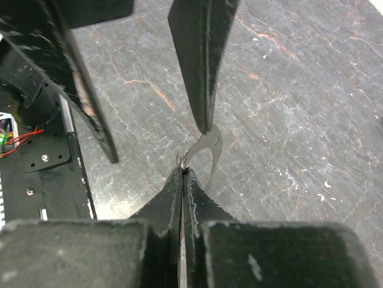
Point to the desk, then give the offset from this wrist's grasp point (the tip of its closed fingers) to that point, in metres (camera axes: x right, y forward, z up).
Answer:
(305, 120), offset (0.206, 0.311, 0.059)

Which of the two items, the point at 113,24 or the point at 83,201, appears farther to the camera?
the point at 113,24

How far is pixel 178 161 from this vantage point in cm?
41.0

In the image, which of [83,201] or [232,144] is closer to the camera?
[83,201]

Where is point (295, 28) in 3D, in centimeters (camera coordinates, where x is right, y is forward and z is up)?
(22.3, 55.5, 24.6)

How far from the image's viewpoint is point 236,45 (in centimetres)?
52.1

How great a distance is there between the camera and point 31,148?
388 mm

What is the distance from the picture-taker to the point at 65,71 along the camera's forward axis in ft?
0.336

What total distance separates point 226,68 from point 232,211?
0.266m

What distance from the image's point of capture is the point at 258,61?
1.665 ft

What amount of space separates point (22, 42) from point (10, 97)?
26.8cm

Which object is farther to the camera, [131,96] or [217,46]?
[131,96]

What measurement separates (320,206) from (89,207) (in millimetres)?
346

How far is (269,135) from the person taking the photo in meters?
0.443

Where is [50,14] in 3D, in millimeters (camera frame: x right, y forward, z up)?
(-48, 86, 44)

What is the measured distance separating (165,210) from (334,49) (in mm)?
587

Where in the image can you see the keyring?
(210, 144)

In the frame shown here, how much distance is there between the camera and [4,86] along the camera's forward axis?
29.8cm

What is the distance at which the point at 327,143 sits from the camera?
44.5 cm
